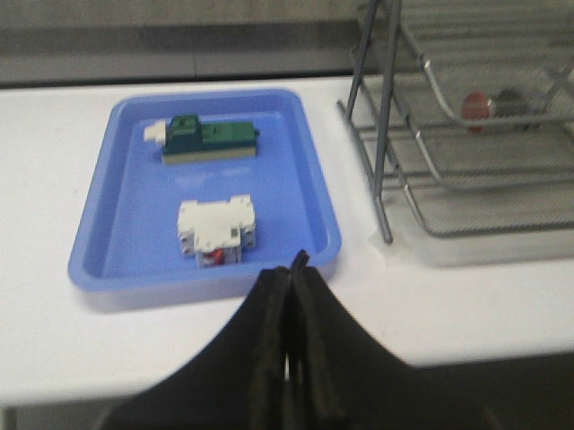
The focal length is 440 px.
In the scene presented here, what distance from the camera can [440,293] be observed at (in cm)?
42.7

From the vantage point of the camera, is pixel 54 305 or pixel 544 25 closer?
pixel 54 305

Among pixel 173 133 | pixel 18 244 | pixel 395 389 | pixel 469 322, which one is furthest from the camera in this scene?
pixel 173 133

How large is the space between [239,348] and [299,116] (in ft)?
1.740

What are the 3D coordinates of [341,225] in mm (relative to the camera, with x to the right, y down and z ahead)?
(60, 34, 491)

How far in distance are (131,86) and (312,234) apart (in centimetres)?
41.2

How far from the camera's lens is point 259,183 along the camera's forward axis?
535mm

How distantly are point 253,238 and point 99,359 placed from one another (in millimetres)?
173

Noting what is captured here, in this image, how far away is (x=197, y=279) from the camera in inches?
15.83

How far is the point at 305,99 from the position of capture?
0.677 meters

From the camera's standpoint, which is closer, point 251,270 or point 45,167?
point 251,270

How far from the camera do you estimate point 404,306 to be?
0.416 m

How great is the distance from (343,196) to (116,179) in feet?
0.884

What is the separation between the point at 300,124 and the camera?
1.901 feet

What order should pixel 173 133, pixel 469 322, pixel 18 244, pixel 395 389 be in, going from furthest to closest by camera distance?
pixel 173 133 > pixel 18 244 > pixel 469 322 > pixel 395 389

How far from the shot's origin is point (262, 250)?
461 mm

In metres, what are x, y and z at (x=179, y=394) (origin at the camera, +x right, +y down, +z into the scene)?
(-0.016, 0.029, 0.064)

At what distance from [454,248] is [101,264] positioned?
1.187ft

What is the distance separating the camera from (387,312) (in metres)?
0.412

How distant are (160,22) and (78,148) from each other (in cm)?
21.7

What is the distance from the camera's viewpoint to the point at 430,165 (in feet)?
1.260

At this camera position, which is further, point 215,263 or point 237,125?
point 237,125

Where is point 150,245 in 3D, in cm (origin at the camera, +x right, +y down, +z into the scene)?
(-14.4, 5.2, 46.3)
